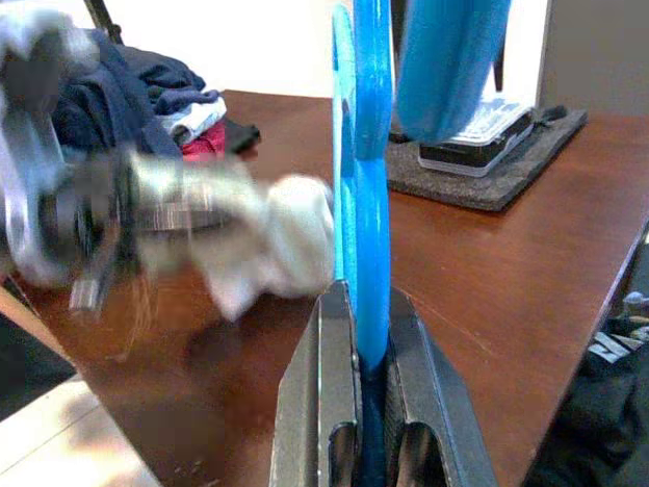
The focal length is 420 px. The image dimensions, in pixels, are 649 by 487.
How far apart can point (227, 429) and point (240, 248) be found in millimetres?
109

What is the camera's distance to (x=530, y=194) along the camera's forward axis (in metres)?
0.40

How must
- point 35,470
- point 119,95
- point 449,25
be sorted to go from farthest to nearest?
1. point 35,470
2. point 119,95
3. point 449,25

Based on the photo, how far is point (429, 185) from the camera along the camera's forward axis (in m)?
0.43

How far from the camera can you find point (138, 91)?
1.473 ft

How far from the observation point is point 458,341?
27.4cm

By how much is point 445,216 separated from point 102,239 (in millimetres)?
295

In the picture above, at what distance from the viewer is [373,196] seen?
0.08 m

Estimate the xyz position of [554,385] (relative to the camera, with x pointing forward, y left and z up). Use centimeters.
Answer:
(23.8, -13.1, -8.0)

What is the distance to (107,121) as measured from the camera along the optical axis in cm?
40.6

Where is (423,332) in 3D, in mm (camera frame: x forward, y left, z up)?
(84, -20, -18)

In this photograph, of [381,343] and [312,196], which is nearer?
[381,343]

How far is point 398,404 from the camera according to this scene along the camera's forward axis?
6.9cm

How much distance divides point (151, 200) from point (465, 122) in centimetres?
18.2

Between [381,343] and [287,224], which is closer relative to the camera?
[381,343]

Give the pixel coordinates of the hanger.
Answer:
(367, 182)

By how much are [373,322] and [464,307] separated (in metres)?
0.24

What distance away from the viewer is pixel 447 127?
0.283 feet
